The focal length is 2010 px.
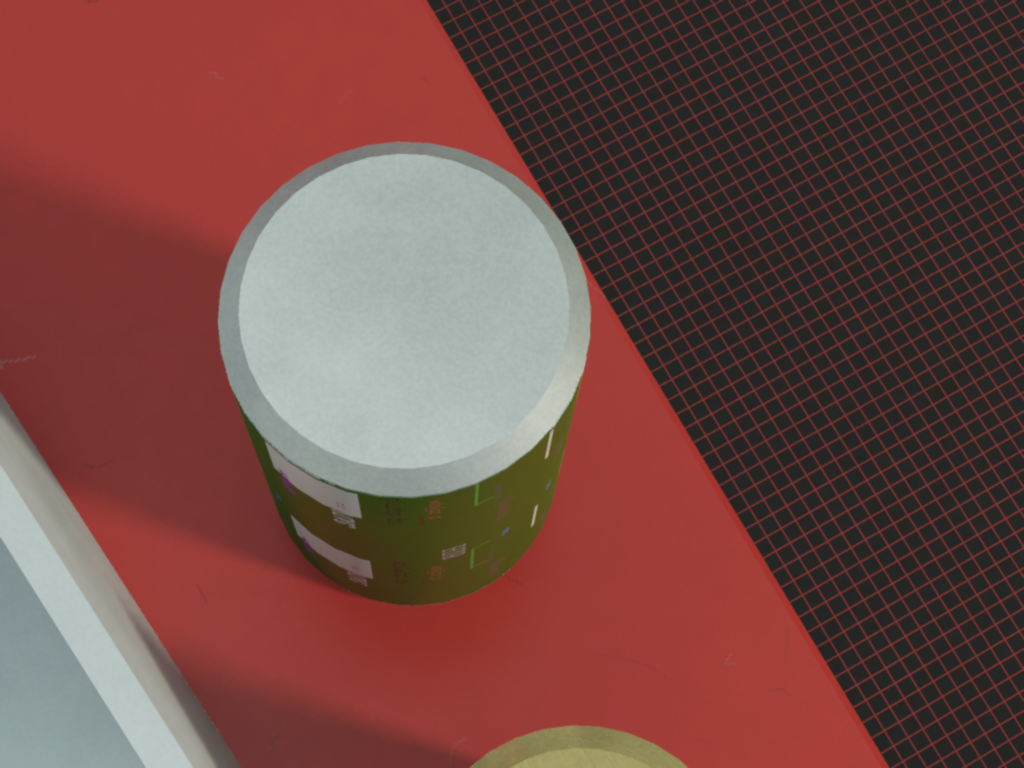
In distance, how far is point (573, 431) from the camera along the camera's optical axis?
474 mm

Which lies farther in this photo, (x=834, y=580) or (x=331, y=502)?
(x=834, y=580)

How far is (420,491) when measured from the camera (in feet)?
1.140

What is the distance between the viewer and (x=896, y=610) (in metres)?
1.374

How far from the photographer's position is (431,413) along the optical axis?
348mm

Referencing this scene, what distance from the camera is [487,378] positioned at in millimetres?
350

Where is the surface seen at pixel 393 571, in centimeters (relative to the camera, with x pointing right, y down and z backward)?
(-2.5, 3.9, -41.6)

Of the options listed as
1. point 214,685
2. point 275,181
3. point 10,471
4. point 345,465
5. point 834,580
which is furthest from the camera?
point 834,580

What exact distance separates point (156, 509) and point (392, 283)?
136mm

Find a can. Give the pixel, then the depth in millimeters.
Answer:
[407,365], 350 millimeters

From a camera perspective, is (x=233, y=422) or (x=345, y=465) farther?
(x=233, y=422)

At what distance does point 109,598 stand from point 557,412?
86 mm

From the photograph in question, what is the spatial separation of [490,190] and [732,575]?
0.143 m

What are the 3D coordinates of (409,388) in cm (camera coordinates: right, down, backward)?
(-1.8, 0.1, -34.9)

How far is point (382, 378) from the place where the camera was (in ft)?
1.145

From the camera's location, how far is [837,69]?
1482mm

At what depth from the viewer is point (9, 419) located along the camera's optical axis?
42.4 cm

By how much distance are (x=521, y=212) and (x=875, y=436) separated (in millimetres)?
1080
